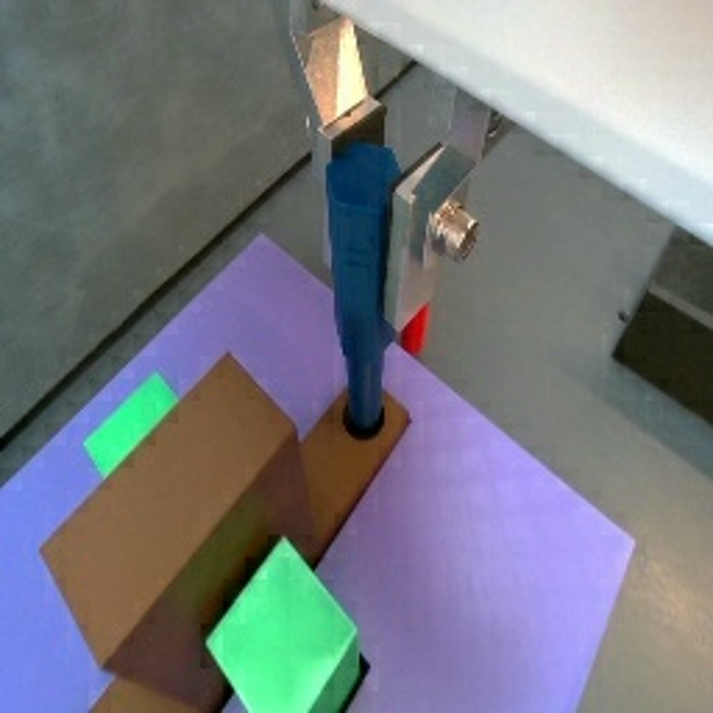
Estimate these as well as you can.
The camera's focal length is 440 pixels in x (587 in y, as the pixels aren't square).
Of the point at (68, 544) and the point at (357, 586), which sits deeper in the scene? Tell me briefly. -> the point at (357, 586)
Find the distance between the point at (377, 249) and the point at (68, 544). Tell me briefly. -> Roughly 0.099 m.
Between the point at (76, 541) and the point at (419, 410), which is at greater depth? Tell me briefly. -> The point at (419, 410) is further away.
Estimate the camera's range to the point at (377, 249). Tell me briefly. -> Its depth is about 0.129 m.
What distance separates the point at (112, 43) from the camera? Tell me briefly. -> Somewhere near 0.303 m.
